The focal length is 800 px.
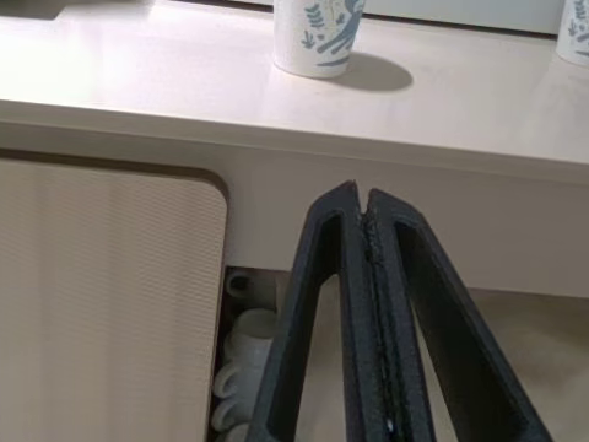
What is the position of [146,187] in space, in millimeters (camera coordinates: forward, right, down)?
(487, -89, -21)

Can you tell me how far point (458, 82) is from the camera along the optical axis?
1.919 feet

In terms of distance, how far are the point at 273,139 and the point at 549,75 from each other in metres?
0.266

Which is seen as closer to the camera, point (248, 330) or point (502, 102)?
point (502, 102)

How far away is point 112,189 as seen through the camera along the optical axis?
48.7cm

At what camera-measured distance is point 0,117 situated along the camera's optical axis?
0.467m

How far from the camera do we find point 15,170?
47.8 centimetres

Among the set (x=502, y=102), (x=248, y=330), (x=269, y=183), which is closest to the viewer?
(x=269, y=183)

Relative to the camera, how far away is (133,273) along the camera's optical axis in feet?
1.703

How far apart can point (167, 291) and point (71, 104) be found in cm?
13.5

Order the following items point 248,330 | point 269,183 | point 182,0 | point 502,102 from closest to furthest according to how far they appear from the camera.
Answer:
1. point 269,183
2. point 502,102
3. point 182,0
4. point 248,330

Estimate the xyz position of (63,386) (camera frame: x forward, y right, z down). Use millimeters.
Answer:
(569, -164, 117)

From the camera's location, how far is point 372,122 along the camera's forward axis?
0.507 m

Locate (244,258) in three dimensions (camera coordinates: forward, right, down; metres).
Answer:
(0.538, -0.033, 0.024)

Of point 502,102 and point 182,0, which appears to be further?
point 182,0

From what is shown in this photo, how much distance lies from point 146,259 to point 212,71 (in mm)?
133

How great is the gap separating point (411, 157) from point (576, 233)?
12.8 centimetres

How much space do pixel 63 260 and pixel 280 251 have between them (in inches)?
5.50

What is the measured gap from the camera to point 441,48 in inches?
25.44

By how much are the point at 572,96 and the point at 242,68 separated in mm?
246

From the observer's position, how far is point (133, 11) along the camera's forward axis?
2.036ft

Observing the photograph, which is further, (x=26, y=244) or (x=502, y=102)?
(x=502, y=102)

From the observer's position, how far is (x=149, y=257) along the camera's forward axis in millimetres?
513
